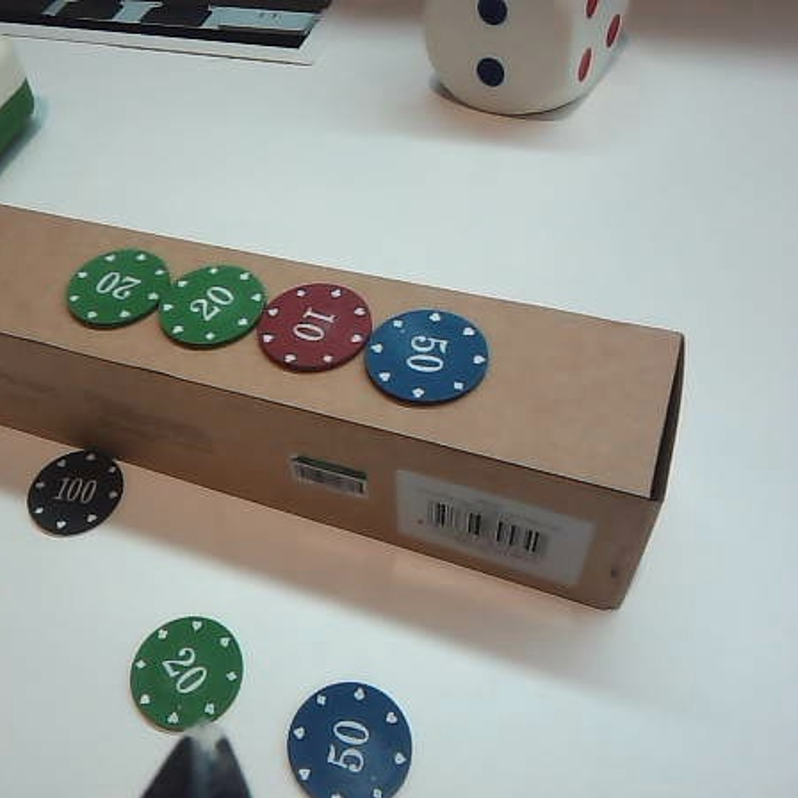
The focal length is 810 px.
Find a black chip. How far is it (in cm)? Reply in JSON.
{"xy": [75, 488], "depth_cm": 32.5}
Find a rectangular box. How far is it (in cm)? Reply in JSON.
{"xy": [234, 419], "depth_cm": 27.1}
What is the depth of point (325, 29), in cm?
51.0
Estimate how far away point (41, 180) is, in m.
0.456
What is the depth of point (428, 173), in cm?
41.3
